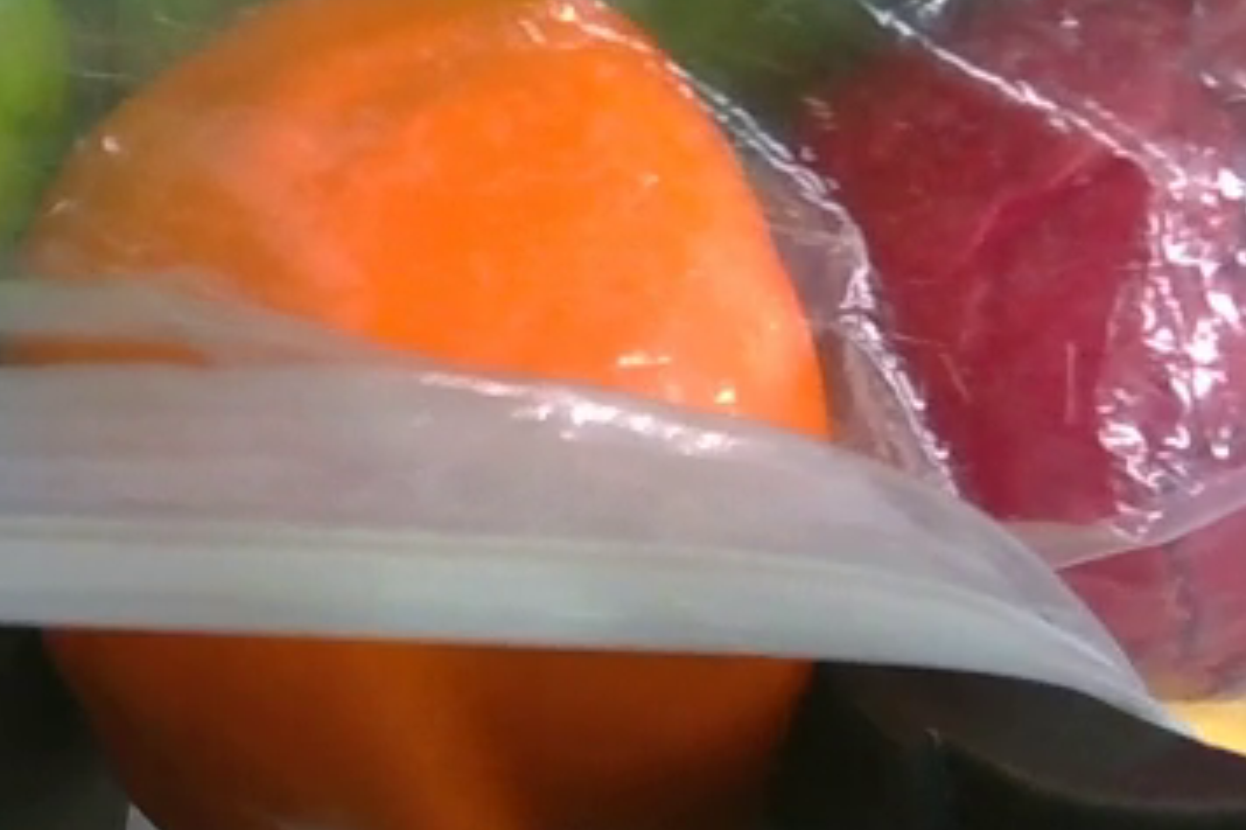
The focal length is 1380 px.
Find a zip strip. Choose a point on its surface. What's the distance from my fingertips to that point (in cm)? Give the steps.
Where the fingertips would meet: pixel (422, 493), depth ≈ 14.9 cm
Zip strip: pixel (190, 495), depth ≈ 8.7 cm
Forward = object depth − fingertip depth = 8.7 − 14.9 = -6.2 cm
Right of the fingertips ≈ -1.4 cm
Down from the fingertips ≈ -0.8 cm
Straight-line distance = √(forward² + right² + down²) = √((-6.2)² + (-1.4)² + (-0.8)²) = 6.4 cm
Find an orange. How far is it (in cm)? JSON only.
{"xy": [435, 267], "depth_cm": 9.0}
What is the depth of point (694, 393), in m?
0.092
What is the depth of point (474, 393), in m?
0.088
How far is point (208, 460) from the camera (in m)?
0.088
